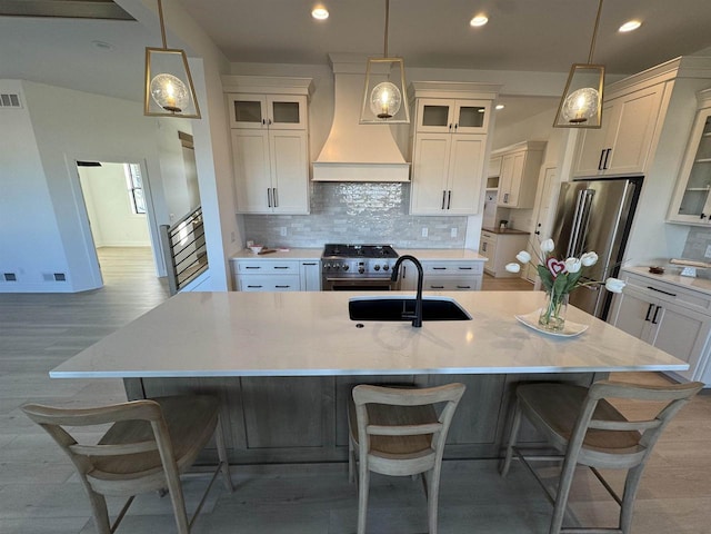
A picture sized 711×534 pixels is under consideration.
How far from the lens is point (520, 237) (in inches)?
217

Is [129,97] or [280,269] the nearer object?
[280,269]

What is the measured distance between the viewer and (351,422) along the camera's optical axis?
53.4 inches

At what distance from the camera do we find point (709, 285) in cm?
235

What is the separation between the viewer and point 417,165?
331cm

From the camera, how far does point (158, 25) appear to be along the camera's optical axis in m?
2.05

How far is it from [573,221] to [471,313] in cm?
249

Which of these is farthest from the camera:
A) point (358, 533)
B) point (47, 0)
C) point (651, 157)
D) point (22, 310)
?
point (22, 310)

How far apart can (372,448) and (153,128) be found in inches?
242

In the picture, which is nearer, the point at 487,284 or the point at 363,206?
the point at 363,206

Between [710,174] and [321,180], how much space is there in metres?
3.59

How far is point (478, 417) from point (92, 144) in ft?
20.3

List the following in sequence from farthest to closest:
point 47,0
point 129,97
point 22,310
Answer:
point 129,97 > point 22,310 > point 47,0

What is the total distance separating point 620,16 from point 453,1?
1366 mm

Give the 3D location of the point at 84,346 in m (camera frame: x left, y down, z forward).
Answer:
(2.82, 0.83, 3.03)

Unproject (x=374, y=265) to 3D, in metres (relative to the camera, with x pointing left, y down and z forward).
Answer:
(-0.21, -0.02, 3.18)

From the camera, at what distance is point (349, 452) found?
5.29 ft

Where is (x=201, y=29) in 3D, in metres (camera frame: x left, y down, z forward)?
(1.36, -2.09, 2.57)

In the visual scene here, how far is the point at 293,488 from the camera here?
5.22ft

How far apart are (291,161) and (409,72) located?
170 centimetres

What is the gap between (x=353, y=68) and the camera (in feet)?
10.1

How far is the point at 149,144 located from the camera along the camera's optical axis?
505 centimetres

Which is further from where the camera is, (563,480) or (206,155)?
(206,155)
